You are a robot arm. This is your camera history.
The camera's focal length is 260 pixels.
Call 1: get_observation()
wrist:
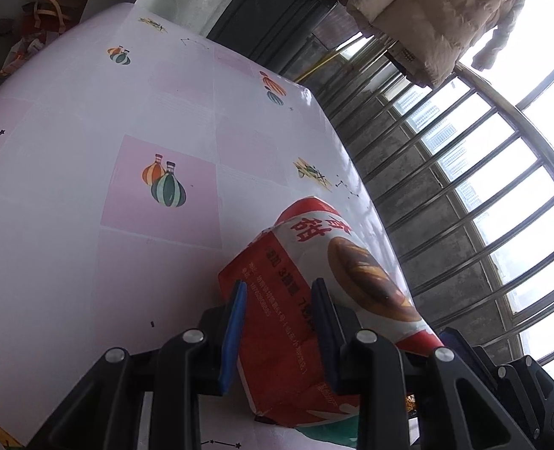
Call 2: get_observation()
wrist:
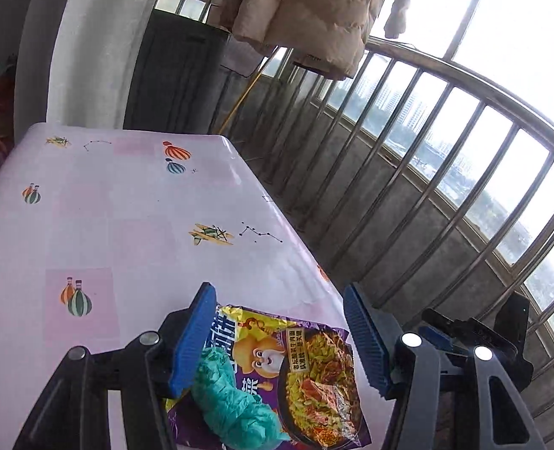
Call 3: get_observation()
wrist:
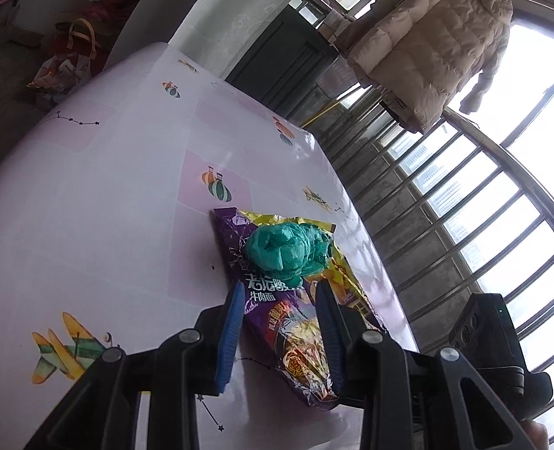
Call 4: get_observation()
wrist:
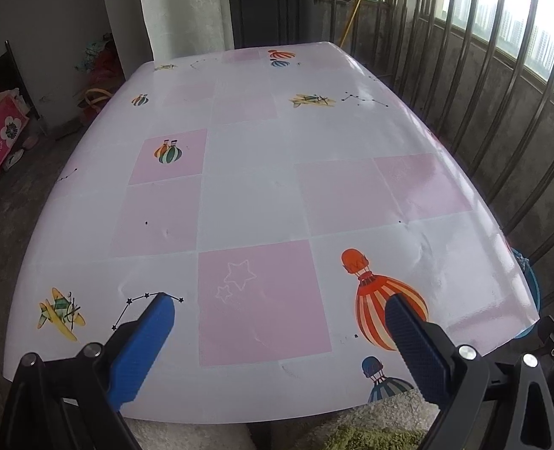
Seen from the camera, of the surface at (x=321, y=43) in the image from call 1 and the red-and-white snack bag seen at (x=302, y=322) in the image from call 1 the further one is the surface at (x=321, y=43) in the image from call 1.
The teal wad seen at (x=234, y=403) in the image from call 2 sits 0.175 meters from the camera.
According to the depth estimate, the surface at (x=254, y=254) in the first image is 0.149 meters from the camera.
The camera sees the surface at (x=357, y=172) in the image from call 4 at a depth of 0.266 meters.
